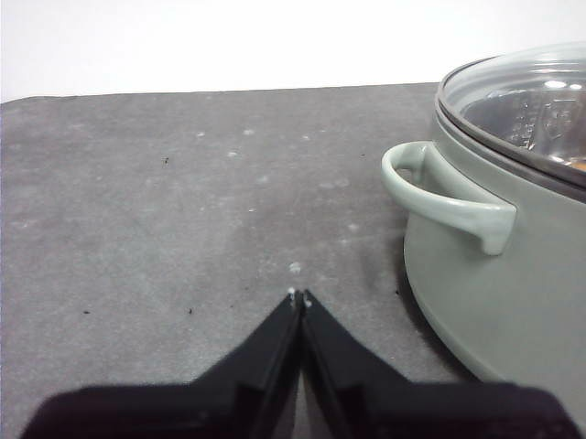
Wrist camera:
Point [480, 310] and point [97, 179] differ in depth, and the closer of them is point [480, 310].
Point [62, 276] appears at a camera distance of 33.0 cm.
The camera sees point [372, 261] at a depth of 33.7 cm.
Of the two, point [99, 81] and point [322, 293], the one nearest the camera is point [322, 293].
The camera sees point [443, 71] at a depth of 75.4 cm.
